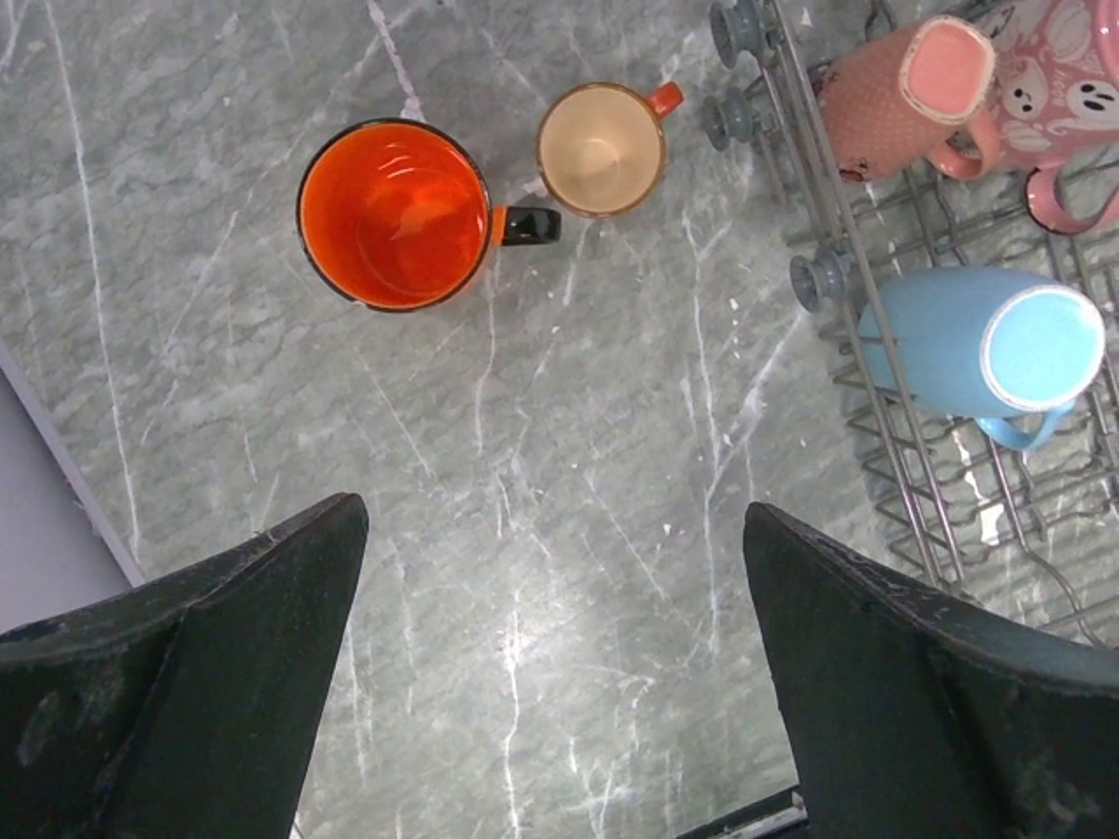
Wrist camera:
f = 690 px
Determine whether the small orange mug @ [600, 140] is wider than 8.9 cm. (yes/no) No.
